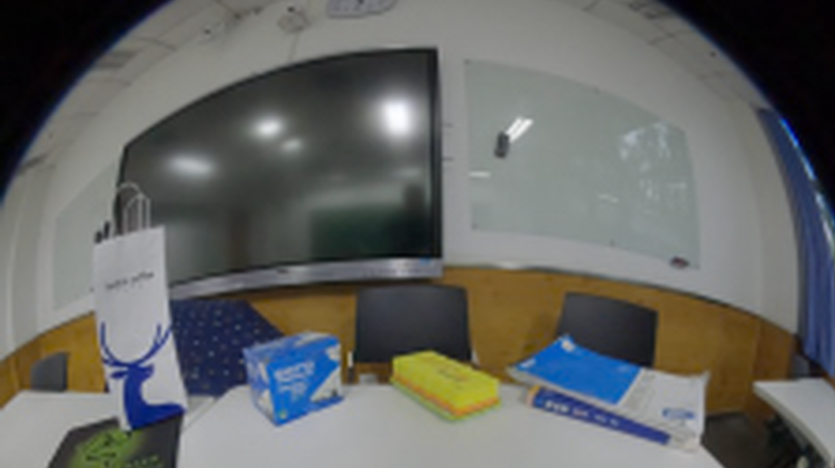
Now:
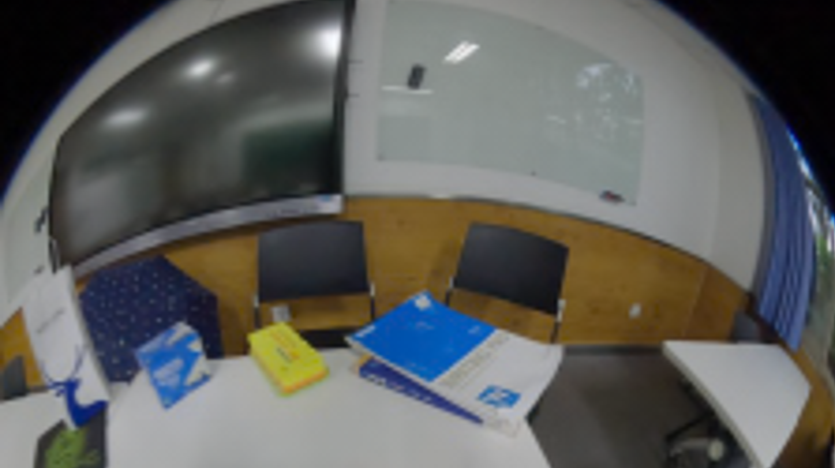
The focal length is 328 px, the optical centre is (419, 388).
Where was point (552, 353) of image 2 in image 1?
[696, 384]
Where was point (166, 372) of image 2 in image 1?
[291, 375]
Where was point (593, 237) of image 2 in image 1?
[667, 305]
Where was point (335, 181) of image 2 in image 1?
[436, 245]
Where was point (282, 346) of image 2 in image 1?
[444, 369]
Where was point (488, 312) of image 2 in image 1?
hidden
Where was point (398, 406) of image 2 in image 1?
[586, 431]
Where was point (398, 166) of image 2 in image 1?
[491, 235]
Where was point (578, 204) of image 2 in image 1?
[652, 272]
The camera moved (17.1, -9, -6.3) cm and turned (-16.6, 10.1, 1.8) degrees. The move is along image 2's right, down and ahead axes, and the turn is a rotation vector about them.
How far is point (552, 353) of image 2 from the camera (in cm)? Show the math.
In image 1: (696, 384)
Lens distortion: too large to triangulate
Estimated depth ≈ 52.8 cm
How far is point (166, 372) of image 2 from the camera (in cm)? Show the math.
In image 1: (291, 375)
Lens distortion: too large to triangulate
Estimated depth ≈ 39.7 cm
